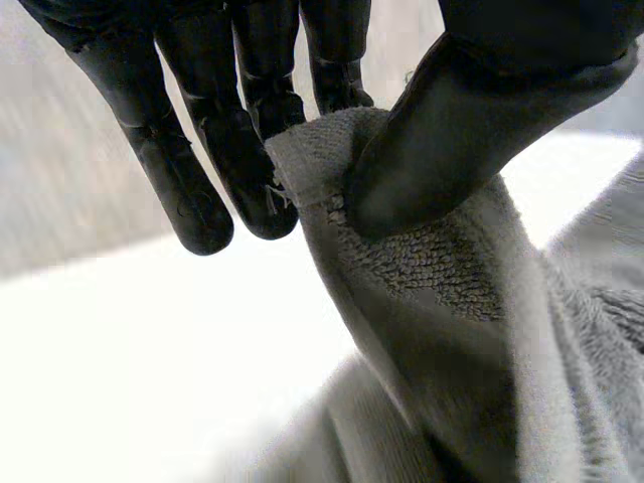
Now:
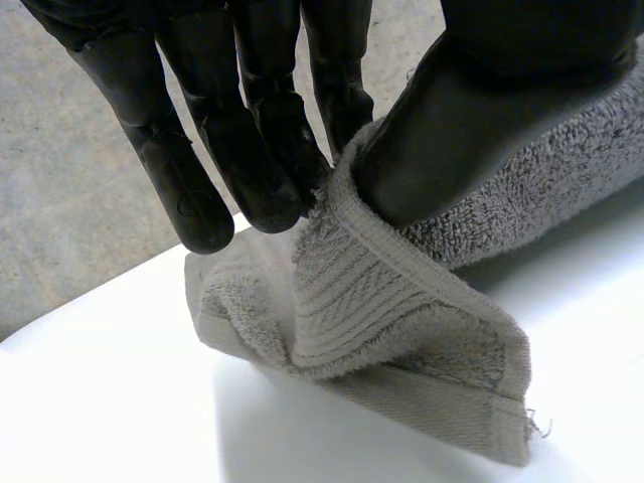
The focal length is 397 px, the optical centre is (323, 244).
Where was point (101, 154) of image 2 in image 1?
[35, 163]
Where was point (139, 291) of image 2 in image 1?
[39, 314]
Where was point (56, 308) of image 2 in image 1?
out of view
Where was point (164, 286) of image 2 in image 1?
[64, 317]
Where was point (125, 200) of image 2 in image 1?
[52, 210]
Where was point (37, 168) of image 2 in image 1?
out of view
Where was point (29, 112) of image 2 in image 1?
out of view
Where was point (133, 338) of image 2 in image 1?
[9, 380]
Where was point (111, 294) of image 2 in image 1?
[14, 304]
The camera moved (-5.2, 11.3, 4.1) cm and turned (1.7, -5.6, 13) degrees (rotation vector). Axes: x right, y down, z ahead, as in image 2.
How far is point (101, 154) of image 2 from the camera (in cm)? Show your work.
Match in image 1: (35, 163)
Lens distortion: small
With the camera's turn undone = (35, 163) rotated by (-1.7, 5.6, -13) degrees = (82, 238)
Parallax in y = 238 - 154 = 84 px
Pixels from centre = 238 - 244 = -6 px
Depth = (focal length × move down - pixels from centre × move ahead) / parallax = (397 × 11.3 - (-6) × 4.1) / 84 = (4486.1 - (-24.6)) / 84 = 4510.7 / 84 = 53.7 cm
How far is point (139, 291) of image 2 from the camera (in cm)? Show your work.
Match in image 1: (39, 314)
Lens distortion: small
With the camera's turn undone = (39, 314) rotated by (-1.7, 5.6, -13) degrees = (114, 376)
Parallax in y = 376 - 291 = 85 px
Pixels from centre = 376 - 244 = 132 px
Depth = (focal length × move down - pixels from centre × move ahead) / parallax = (397 × 11.3 - 132 × 4.1) / 85 = (4486.1 - 541.2) / 85 = 3944.9 / 85 = 46.4 cm
